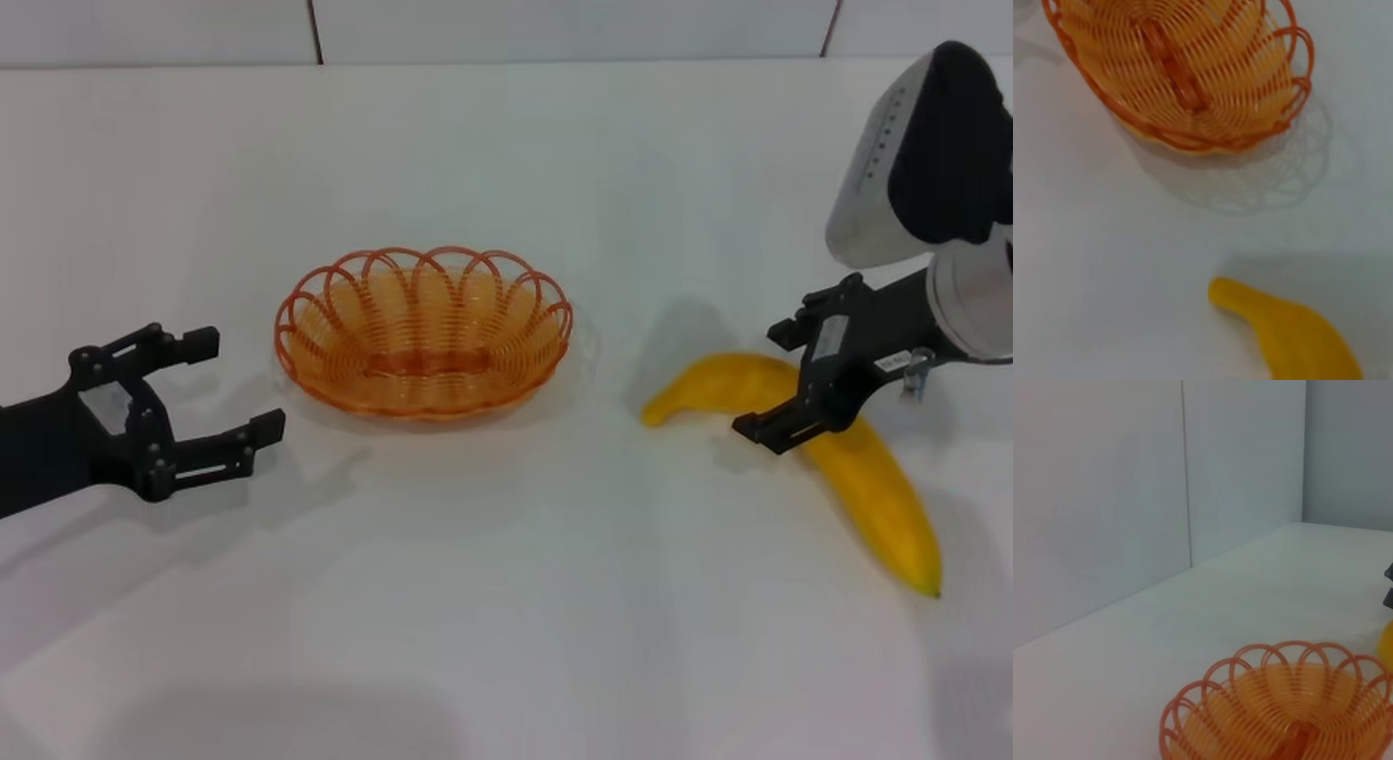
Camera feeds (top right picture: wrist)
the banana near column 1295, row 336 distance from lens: 185 mm.
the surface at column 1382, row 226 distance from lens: 256 mm.
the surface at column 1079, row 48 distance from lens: 258 mm.
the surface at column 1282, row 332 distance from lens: 187 mm.
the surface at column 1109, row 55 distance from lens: 285 mm.
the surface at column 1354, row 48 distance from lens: 318 mm.
